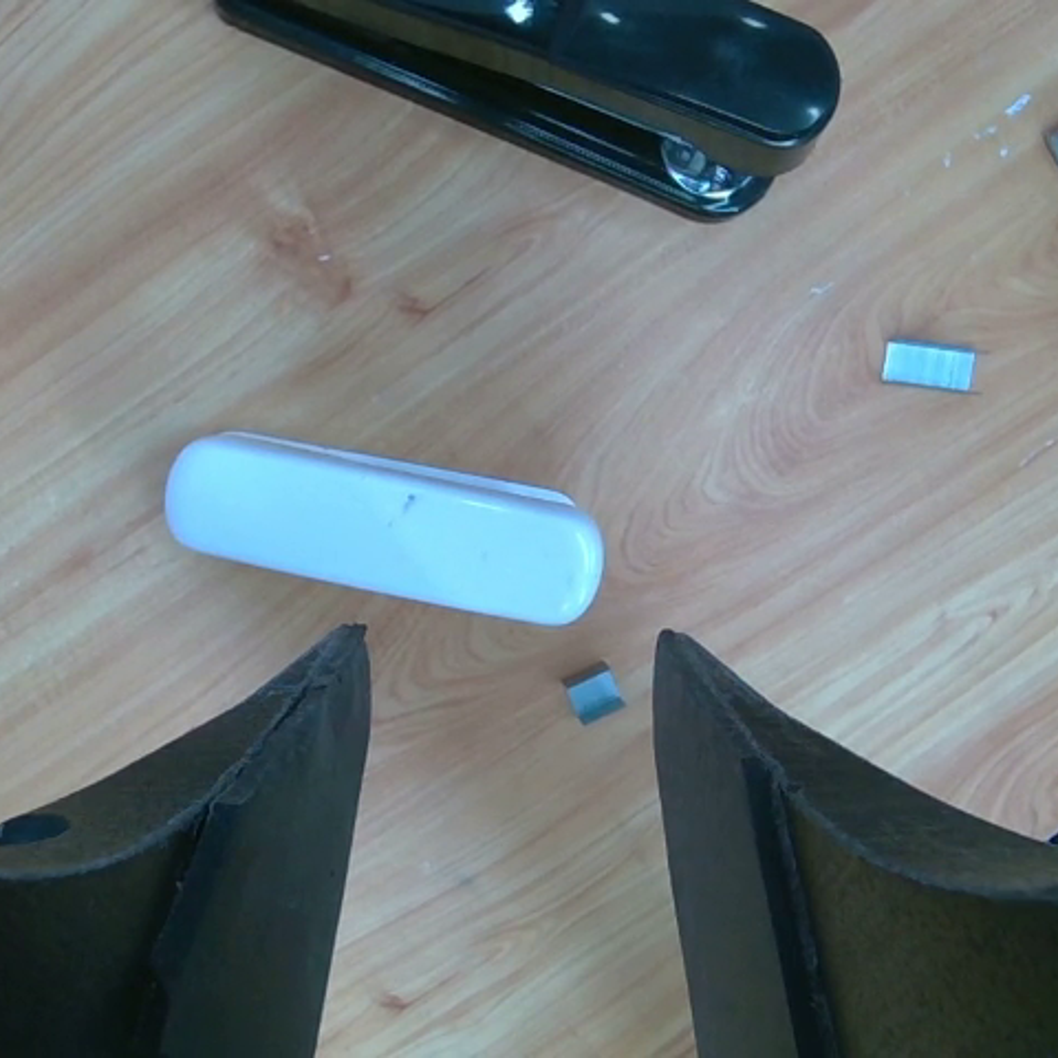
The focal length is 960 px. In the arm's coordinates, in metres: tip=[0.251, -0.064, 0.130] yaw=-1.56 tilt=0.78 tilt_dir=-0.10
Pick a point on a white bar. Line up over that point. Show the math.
White bar: pixel (463, 541)
Spot straight below the gripper: (475, 576)
Error right in the image ~ -0.003 m
Error up in the image ~ 0.008 m
Image right, in the arm's axes = (cos(yaw), sin(yaw)) = (cos(-1.56), sin(-1.56)) = (0.011, -1.000)
Image up, in the arm's axes = (-sin(yaw), cos(yaw)) = (1.000, 0.011)
Move = error right * image right + error up * image up = -0.003 * (0.011, -1.000) + 0.008 * (1.000, 0.011) = (0.008, 0.003) m
Target = tip + move = (0.251, -0.064) + (0.008, 0.003) = (0.259, -0.061) m
Length of the move = sqrt(0.008**2 + 0.003**2) = 0.009 m
Lined up before the move (within 0.02 m)? 0.009 < 0.02, so yes
